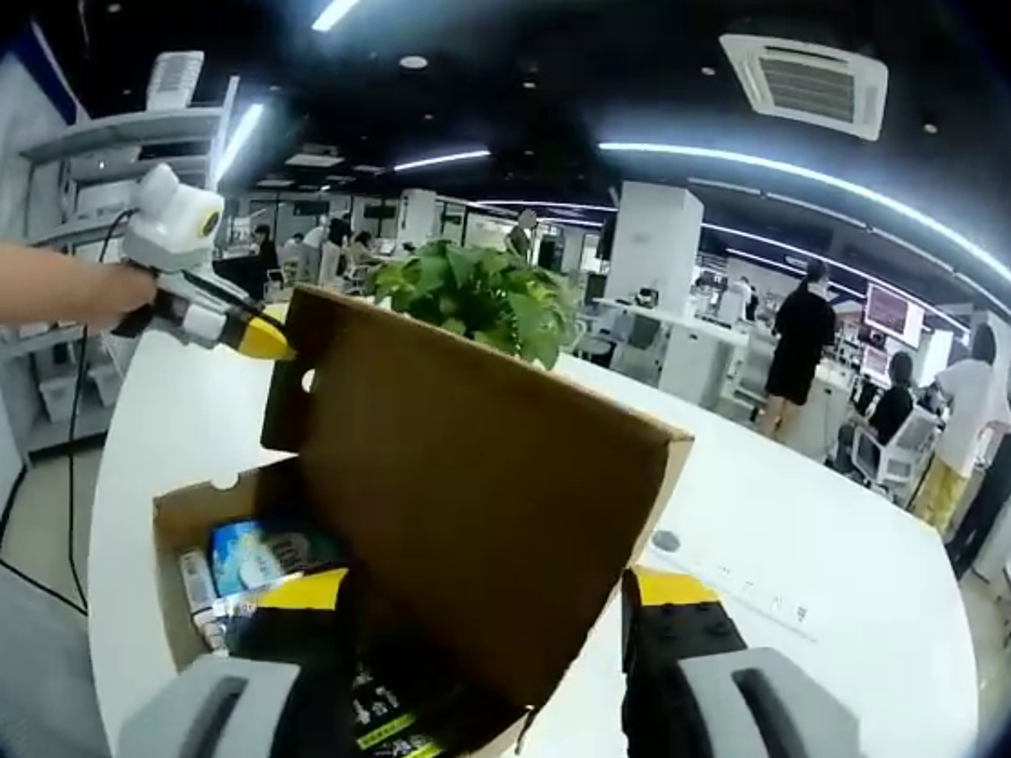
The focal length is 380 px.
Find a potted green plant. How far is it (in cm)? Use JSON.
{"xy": [480, 295], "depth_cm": 59.2}
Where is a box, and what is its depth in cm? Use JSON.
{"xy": [420, 464], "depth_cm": 19.7}
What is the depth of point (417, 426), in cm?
19.8
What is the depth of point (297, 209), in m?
5.298
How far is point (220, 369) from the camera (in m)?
0.724
